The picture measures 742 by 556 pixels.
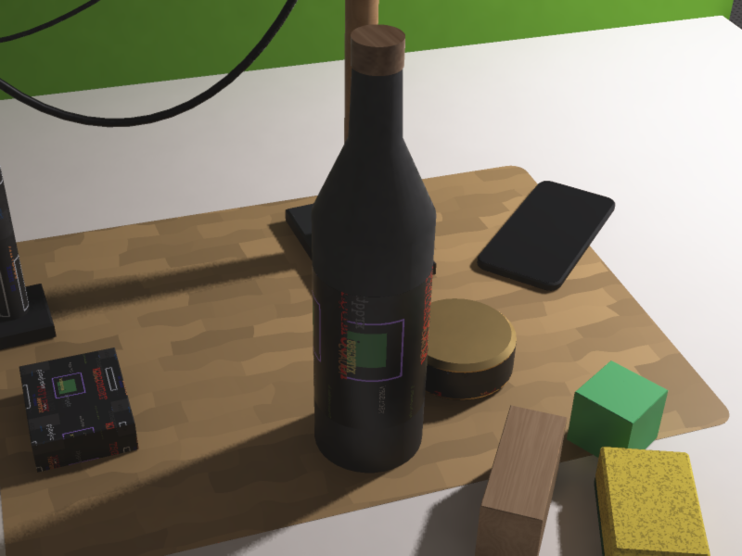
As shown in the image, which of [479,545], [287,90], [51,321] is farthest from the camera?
[287,90]

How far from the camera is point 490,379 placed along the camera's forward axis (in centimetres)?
80.8

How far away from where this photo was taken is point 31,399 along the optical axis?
0.771m

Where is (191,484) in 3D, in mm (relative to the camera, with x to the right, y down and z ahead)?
(-120, 138, 746)

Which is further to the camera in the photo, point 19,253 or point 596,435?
point 19,253

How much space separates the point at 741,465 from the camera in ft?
2.526

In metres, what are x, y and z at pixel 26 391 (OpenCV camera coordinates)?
(-0.240, 0.079, 0.778)

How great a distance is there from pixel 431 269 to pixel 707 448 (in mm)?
252

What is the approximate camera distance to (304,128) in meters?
1.145

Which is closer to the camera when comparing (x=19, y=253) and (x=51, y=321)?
(x=51, y=321)

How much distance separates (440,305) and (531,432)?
0.163 meters

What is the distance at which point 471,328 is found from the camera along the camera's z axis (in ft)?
2.721

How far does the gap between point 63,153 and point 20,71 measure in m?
0.138

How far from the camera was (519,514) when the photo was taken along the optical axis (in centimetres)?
66.1

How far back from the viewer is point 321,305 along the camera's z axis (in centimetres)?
69.3

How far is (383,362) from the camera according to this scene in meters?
0.700

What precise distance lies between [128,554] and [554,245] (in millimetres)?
458
